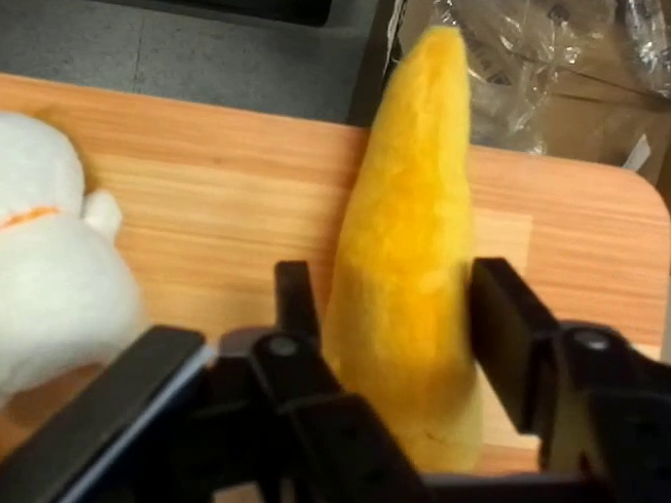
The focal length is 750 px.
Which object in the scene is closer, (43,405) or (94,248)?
(94,248)

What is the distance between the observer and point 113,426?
3.79 inches

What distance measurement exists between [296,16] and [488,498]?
27.80 inches

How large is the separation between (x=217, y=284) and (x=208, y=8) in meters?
0.61

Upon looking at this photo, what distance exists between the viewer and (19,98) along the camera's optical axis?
0.18 m

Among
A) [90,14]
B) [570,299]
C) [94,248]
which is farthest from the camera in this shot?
[90,14]

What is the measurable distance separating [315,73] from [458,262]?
2.117 feet

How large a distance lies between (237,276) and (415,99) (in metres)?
0.06

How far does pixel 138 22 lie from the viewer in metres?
0.75

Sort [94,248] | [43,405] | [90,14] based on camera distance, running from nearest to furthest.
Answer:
[94,248] → [43,405] → [90,14]

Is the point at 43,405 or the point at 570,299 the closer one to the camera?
the point at 43,405

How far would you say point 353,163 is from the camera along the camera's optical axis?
0.653 feet

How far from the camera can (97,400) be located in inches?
3.97

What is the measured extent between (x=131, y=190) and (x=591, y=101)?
712 millimetres

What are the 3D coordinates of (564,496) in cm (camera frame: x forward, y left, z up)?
(9.8, -2.8, -3.1)

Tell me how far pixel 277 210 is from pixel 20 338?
0.07 m

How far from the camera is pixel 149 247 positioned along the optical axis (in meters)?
0.19

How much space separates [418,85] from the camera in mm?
182

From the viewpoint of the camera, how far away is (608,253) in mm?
210

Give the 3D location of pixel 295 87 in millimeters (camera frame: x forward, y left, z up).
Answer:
(780, 42, 171)

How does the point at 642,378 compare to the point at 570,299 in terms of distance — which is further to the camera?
the point at 570,299

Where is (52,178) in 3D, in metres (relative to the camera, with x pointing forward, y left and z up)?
(0.159, 0.061, 0.016)

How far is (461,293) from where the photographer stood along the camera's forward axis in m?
0.17
